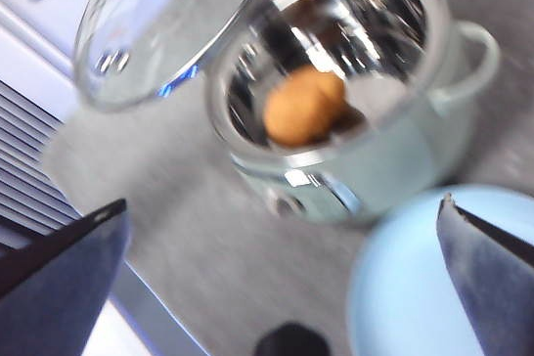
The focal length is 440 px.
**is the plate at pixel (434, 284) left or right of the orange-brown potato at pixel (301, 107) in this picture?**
right

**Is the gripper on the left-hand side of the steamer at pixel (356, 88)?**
yes

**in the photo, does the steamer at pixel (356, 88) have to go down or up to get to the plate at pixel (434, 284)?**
down

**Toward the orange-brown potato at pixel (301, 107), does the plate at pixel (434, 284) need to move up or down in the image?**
up

